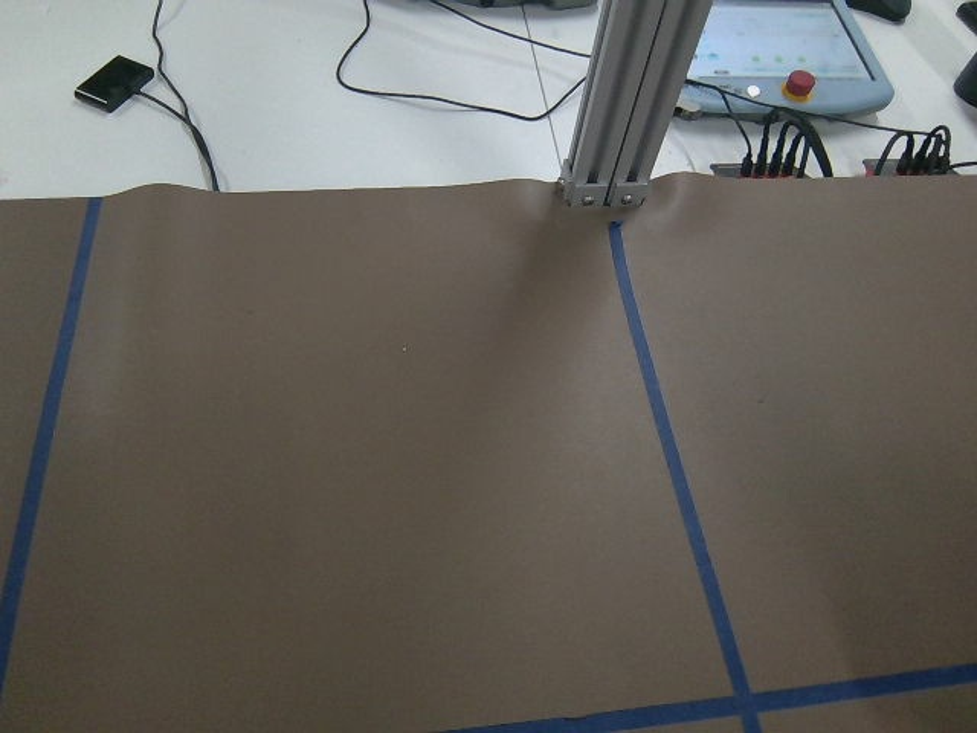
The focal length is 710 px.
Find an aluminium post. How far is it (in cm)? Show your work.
Pixel: (619, 107)
Opposite edges: (584, 89), (673, 110)
Apparent size = √((673 - 584)² + (110 - 89)²) = 91 px
Physical size ≈ 6.6 cm
Distance = focal length × physical size / apparent size = 710 × 6.6 / 91 = 51.5 cm
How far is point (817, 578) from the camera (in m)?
0.43
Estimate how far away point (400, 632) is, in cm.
40.1
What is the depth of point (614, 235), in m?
0.56
